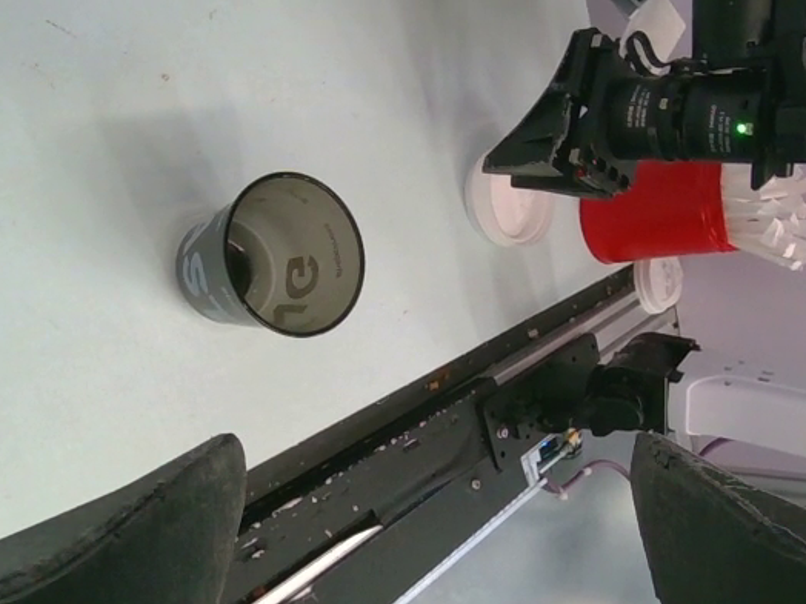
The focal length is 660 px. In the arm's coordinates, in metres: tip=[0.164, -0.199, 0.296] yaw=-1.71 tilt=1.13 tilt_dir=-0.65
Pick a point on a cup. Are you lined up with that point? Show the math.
Cup: pixel (269, 257)
Where the gripper would land if lowered straight down: (53, 412)
Error right in the image ≈ 0.122 m
Error up in the image ≈ 0.098 m
Image right, in the arm's axes = (cos(yaw), sin(yaw)) = (cos(-1.71), sin(-1.71)) = (-0.139, -0.990)
Image up, in the arm's axes = (-sin(yaw), cos(yaw)) = (0.990, -0.139)
Move = error right × image right + error up × image up = 0.122 × (-0.139, -0.990) + 0.098 × (0.990, -0.139) = (0.080, -0.134) m
Goal = tip + move = (0.164, -0.199) + (0.080, -0.134) = (0.244, -0.333) m
Length of the move = √(0.080² + (-0.134)²) = 0.156 m
Lined up (within 0.02 m)? 0.156 ≥ 0.02, so no
